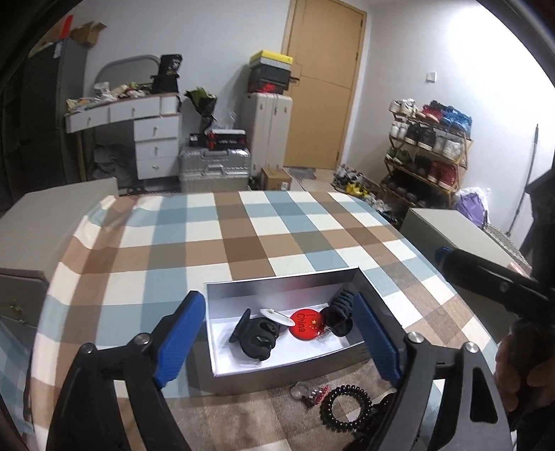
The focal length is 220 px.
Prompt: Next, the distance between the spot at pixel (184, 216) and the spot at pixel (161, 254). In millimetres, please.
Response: 122 millimetres

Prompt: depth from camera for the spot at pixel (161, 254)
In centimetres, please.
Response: 31.4 centimetres

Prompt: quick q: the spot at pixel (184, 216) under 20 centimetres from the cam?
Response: no

